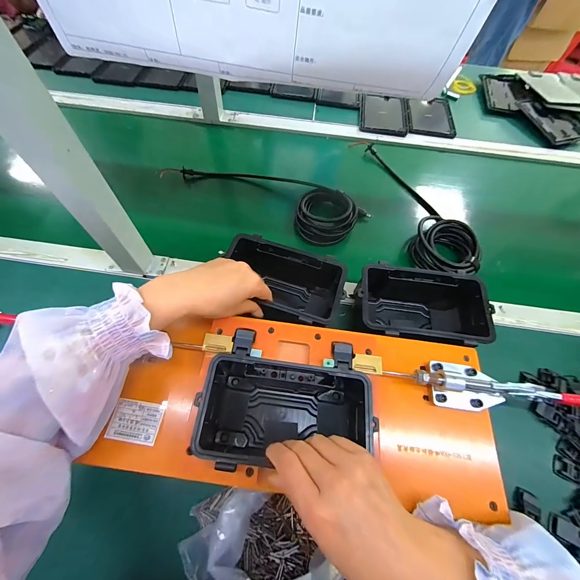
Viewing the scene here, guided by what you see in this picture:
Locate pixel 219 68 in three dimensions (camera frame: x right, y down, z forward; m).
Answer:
(-0.055, -0.173, 0.208)

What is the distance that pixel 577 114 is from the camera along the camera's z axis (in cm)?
70.0

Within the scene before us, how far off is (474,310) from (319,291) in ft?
0.739

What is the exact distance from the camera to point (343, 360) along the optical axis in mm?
310

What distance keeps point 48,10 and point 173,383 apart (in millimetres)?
362

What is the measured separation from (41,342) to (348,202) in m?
0.478

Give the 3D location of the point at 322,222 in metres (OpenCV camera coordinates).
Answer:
(0.061, -0.127, 0.507)

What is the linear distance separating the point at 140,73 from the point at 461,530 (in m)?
1.044

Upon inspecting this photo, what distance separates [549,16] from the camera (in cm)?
161.9

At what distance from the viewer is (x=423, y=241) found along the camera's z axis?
19.07 inches

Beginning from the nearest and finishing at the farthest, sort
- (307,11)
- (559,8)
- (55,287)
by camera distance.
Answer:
(307,11) < (55,287) < (559,8)

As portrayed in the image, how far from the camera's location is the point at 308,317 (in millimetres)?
363

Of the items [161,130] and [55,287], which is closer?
[55,287]

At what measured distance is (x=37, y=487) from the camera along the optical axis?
21.4 centimetres

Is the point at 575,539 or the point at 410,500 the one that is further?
the point at 575,539

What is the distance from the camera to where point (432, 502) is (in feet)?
0.872

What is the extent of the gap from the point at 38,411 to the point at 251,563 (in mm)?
271

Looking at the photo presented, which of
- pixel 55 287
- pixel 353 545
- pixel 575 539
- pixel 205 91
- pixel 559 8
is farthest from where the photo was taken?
pixel 559 8

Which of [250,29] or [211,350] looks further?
[211,350]

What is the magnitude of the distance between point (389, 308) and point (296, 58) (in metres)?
0.364

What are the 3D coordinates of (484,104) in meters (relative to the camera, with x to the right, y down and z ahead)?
(0.518, -0.496, 0.732)

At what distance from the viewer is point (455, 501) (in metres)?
0.289

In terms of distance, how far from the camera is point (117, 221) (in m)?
0.375
